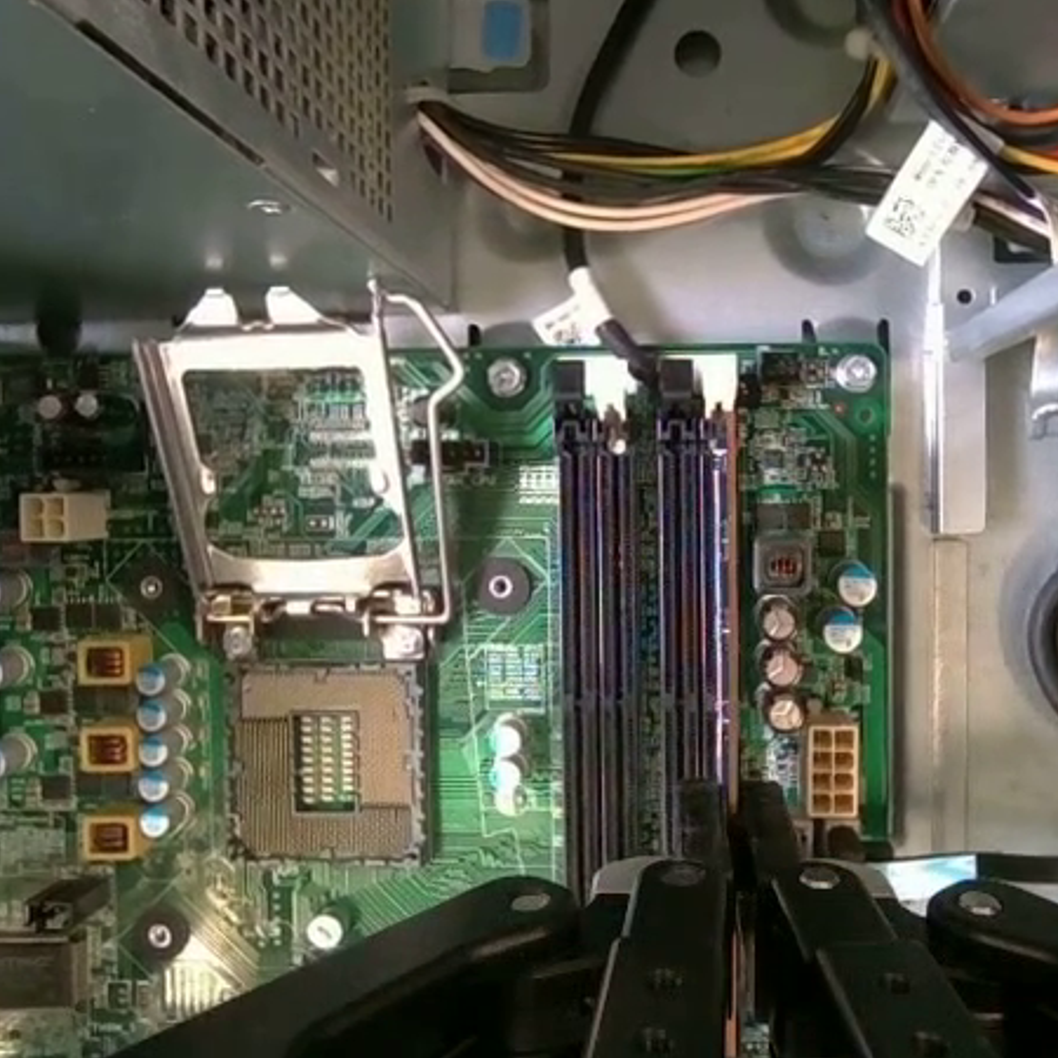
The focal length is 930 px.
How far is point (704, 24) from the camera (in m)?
0.200
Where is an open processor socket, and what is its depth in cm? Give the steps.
Position in the image: (330, 760)
Edges: (327, 671), (327, 859)
Size in pixels = 859 - 671 = 188 px
Physical size ~ 4.0 cm
Distance = focal length * physical size / size in pixels = 930 * 4.0 / 188 = 19.8 cm
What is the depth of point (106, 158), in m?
0.108
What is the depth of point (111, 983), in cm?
20.0
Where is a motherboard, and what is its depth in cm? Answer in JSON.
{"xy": [316, 534], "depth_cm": 19.5}
